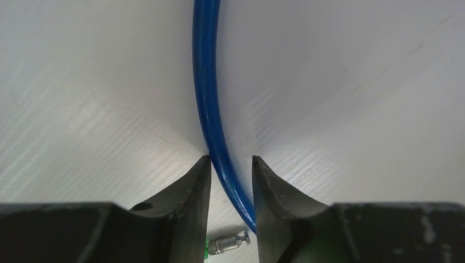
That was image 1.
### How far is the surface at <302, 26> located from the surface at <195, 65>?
6 cm

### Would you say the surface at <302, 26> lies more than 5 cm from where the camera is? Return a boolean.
true

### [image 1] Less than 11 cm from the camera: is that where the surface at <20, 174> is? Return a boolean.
false

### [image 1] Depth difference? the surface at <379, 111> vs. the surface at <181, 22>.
3 cm

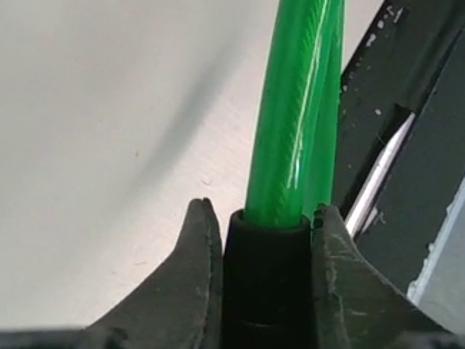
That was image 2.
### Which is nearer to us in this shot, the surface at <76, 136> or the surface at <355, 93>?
the surface at <76, 136>

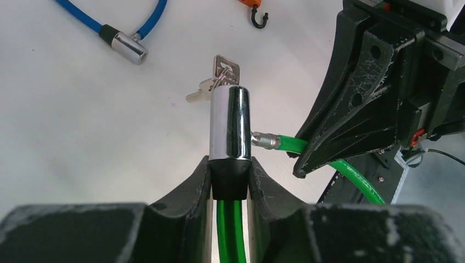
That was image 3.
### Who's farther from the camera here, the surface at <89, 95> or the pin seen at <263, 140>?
the surface at <89, 95>

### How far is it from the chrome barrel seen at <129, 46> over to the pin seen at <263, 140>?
24 cm

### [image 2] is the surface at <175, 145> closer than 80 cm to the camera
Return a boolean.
true

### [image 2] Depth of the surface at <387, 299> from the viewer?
9 cm

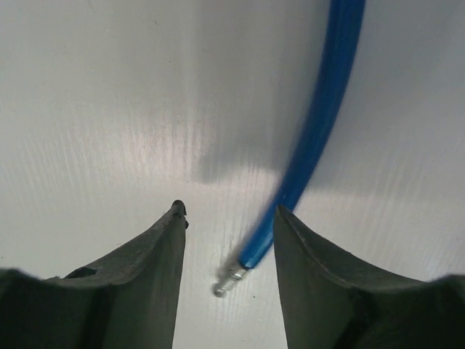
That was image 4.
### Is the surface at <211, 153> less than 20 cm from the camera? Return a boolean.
true

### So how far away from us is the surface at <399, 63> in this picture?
12 cm

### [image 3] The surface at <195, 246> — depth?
6 cm

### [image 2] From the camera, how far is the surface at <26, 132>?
32 cm

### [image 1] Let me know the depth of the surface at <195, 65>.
12 cm

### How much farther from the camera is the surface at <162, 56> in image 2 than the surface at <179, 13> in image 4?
22 cm

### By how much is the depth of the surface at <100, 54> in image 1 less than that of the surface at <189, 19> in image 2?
24 cm

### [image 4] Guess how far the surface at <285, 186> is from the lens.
16 cm

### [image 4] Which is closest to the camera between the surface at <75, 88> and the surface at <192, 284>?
the surface at <75, 88>

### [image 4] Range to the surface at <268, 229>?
17 cm

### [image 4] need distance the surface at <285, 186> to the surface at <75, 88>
11 cm

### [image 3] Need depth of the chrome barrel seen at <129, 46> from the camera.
30 cm

